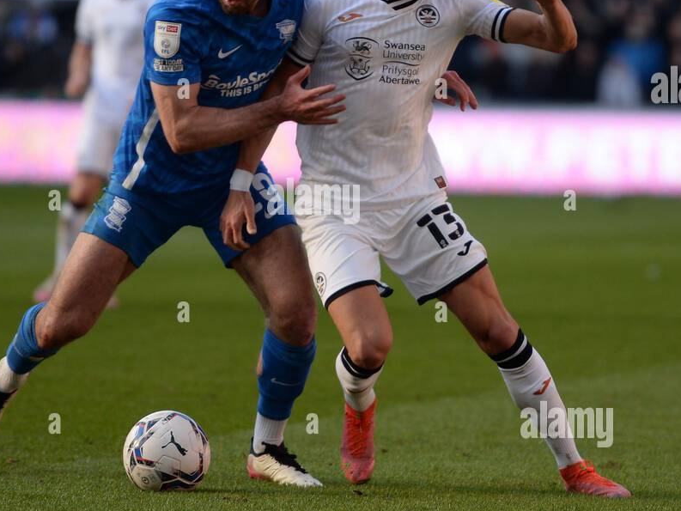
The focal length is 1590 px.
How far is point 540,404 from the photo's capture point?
5929mm

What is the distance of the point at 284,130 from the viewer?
19494 millimetres

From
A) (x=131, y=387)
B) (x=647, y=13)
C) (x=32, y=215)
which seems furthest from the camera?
(x=647, y=13)

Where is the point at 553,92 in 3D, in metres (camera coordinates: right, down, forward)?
(2.93, -2.24, 21.91)

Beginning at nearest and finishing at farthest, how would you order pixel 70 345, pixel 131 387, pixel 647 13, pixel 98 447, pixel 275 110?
1. pixel 275 110
2. pixel 98 447
3. pixel 131 387
4. pixel 70 345
5. pixel 647 13

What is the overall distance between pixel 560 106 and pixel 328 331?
37.1 feet

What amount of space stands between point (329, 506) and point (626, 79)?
673 inches

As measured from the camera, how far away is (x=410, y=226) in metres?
5.97

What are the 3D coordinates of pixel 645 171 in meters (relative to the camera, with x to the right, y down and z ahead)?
(4.00, -1.11, 20.95)

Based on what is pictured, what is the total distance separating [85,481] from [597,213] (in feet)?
46.3

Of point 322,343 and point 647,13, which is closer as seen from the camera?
point 322,343

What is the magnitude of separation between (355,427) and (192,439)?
2.12 feet

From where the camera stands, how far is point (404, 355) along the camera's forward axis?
31.2 ft

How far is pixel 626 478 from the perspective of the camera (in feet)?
20.3

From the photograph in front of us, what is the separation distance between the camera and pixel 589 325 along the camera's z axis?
1078cm

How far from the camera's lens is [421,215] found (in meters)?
5.97

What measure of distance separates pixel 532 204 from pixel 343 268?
48.5 ft

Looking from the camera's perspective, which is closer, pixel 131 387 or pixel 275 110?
pixel 275 110

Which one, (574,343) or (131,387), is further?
(574,343)

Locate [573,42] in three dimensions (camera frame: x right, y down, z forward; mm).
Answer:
(832, -761, 5696)

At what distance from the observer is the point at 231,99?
584cm

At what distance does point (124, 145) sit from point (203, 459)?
4.02ft

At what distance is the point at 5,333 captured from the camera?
9.77 metres
